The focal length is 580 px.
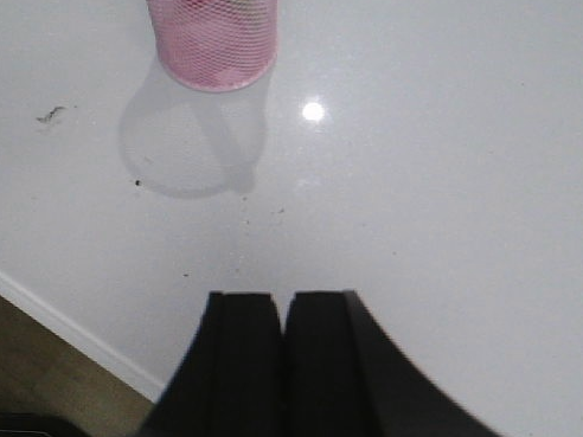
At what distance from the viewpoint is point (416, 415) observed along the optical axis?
8.1 centimetres

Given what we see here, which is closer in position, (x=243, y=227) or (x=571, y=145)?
(x=243, y=227)

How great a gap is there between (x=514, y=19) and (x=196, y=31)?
231 millimetres

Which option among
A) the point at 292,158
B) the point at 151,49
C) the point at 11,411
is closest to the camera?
the point at 292,158

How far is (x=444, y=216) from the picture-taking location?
34.9 cm

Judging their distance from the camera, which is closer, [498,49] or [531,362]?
[531,362]

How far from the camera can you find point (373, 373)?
9.0 cm

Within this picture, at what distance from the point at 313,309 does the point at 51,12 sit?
1.197 ft

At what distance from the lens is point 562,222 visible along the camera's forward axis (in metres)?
0.35

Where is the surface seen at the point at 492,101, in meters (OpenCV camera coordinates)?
(0.131, -0.077, 0.382)

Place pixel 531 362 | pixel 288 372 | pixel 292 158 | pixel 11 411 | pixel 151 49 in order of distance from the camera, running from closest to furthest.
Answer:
1. pixel 288 372
2. pixel 531 362
3. pixel 292 158
4. pixel 151 49
5. pixel 11 411

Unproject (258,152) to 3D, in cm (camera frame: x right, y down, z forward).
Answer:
(-2.0, -4.1, 35.9)

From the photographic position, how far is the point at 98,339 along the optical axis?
1.022 ft

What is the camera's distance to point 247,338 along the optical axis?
0.10 metres

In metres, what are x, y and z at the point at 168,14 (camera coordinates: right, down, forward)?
(-0.067, -0.112, 0.312)

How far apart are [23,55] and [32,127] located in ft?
0.19

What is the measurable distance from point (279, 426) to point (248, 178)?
0.907 feet

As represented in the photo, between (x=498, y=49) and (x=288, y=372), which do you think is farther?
(x=498, y=49)

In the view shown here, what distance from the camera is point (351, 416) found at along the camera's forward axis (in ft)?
0.28

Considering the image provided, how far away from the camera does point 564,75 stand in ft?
1.29

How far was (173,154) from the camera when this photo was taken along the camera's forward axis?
0.35m

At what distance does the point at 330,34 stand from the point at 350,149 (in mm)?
91

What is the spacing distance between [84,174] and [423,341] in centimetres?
21.7
